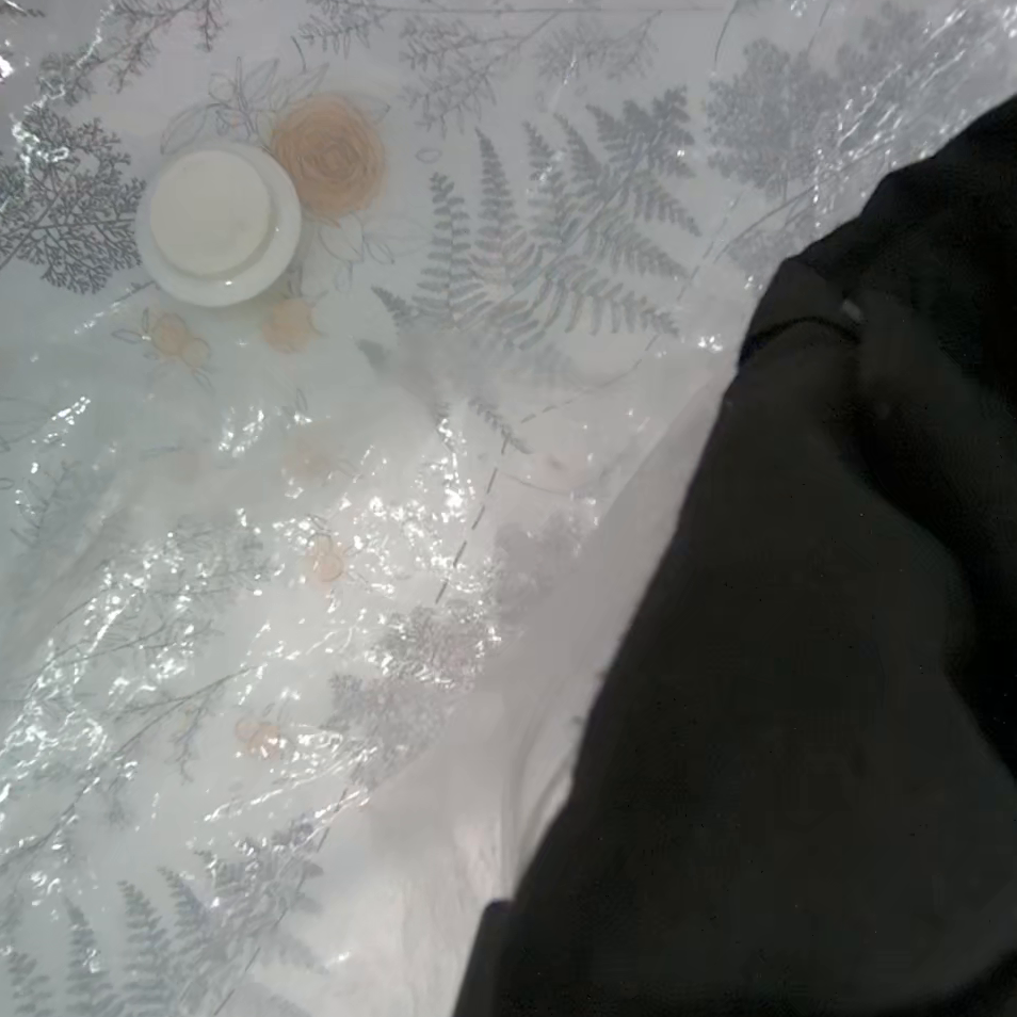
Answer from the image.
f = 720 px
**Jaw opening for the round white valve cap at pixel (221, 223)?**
~5.6 centimeters

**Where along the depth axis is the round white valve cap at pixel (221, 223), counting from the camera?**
~24.7 centimeters

